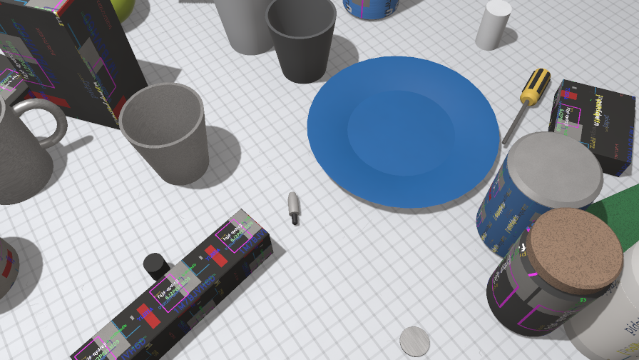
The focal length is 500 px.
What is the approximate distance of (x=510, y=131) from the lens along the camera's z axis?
0.537m

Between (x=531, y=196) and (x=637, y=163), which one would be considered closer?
(x=531, y=196)

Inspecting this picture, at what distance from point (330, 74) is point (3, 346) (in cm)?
42.8

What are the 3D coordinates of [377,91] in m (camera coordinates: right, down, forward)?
(0.067, -0.101, 0.580)

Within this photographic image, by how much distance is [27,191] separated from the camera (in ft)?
1.674

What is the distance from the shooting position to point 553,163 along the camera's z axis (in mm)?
398

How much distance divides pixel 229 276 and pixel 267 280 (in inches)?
1.68

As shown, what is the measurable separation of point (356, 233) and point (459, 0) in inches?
14.66

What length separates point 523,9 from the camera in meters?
0.657

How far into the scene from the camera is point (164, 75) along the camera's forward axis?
606mm

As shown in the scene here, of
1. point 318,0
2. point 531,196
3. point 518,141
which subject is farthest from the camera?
point 318,0

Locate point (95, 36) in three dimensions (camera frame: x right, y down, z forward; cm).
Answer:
(-21.3, -13.6, 47.9)

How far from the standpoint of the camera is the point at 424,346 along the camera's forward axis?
1.414 ft

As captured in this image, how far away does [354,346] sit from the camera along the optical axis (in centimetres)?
43.4

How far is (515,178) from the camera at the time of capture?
1.295ft

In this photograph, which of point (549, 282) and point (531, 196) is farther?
point (531, 196)

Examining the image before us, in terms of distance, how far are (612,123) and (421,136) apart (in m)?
0.196
